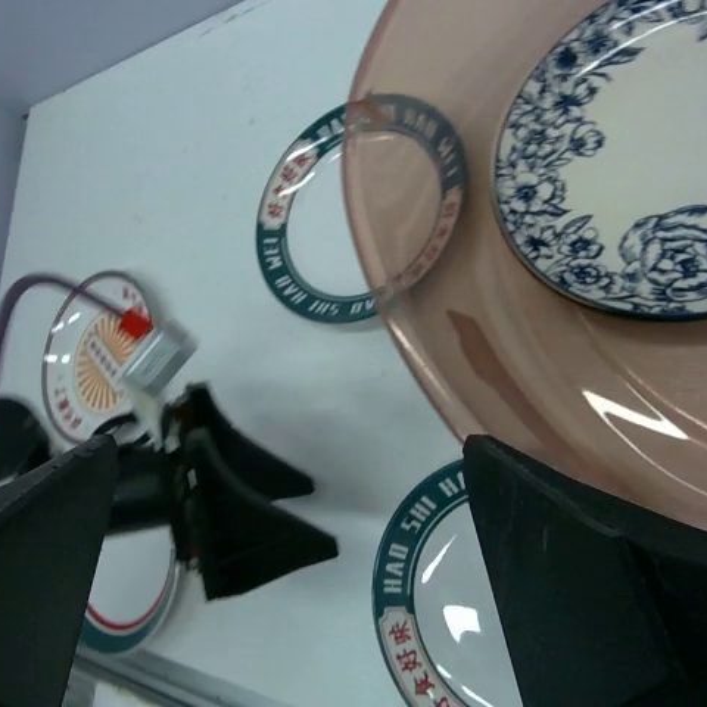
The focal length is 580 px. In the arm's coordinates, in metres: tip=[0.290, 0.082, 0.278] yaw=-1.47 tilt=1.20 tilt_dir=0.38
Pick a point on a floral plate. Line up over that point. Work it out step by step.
Floral plate: pixel (641, 162)
Where the gripper would land: (546, 487)
Gap right in the image ≈ 0.086 m
Gap up in the image ≈ 0.185 m
Image right, in the arm's axes = (cos(yaw), sin(yaw)) = (cos(-1.47), sin(-1.47)) = (0.101, -0.995)
Image up, in the arm's axes = (-sin(yaw), cos(yaw)) = (0.995, 0.101)
Move = gap right * image right + gap up * image up = 0.086 * (0.101, -0.995) + 0.185 * (0.995, 0.101) = (0.193, -0.067) m
New position = tip + move = (0.290, 0.082) + (0.193, -0.067) = (0.483, 0.015) m
Distance to move = sqrt(0.193^2 + (-0.067)^2) = 0.204 m
Lined up before the move (within 0.02 m)? 0.204 >= 0.02, so no
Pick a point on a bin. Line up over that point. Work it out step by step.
Bin: pixel (523, 339)
Where the gripper would land: (546, 487)
Gap right in the image ≈ -0.002 m
Gap up in the image ≈ 0.100 m
Image right, in the arm's axes = (cos(yaw), sin(yaw)) = (cos(-1.47), sin(-1.47)) = (0.101, -0.995)
Image up, in the arm's axes = (-sin(yaw), cos(yaw)) = (0.995, 0.101)
Move = gap right * image right + gap up * image up = -0.002 * (0.101, -0.995) + 0.100 * (0.995, 0.101) = (0.099, 0.012) m
New position = tip + move = (0.290, 0.082) + (0.099, 0.012) = (0.389, 0.094) m
Distance to move = sqrt(0.099^2 + 0.012^2) = 0.100 m
Lined up before the move (within 0.02 m)? 0.100 >= 0.02, so no
